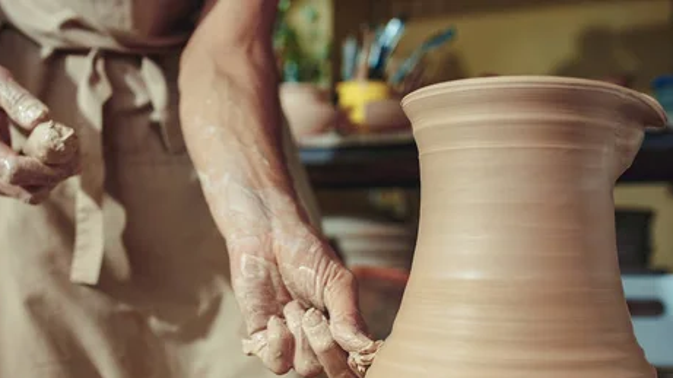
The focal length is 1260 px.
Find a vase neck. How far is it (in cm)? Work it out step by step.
Position in the image: (518, 215)
Edges: (421, 210), (613, 219)
Span in the image = sqrt((613 - 421)**2 + (219 - 210)**2) = 192 px
True span ~ 12.2 cm
Depth = focal length * true span / span in the image = 1260 * 12.2 / 192 = 80.1 cm
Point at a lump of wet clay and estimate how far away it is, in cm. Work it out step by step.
Position in the image: (51, 143)
Edges: (25, 142), (78, 146)
Span in the image = sqrt((78 - 25)**2 + (146 - 142)**2) = 53 px
True span ~ 3.9 cm
Depth = focal length * true span / span in the image = 1260 * 3.9 / 53 = 92.7 cm
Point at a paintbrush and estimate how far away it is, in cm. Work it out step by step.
Position in the image: (386, 47)
Edges: (370, 78), (400, 16)
Span in the image = sqrt((400 - 370)**2 + (78 - 16)**2) = 69 px
True span ~ 10.7 cm
Depth = focal length * true span / span in the image = 1260 * 10.7 / 69 = 195.4 cm
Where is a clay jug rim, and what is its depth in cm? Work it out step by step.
Position in the image: (542, 81)
Edges: (408, 95), (659, 104)
Span in the image = sqrt((659 - 408)**2 + (104 - 95)**2) = 251 px
True span ~ 16.2 cm
Depth = focal length * true span / span in the image = 1260 * 16.2 / 251 = 81.3 cm
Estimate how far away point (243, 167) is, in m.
1.01
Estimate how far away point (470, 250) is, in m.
0.80
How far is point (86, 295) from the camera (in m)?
1.12
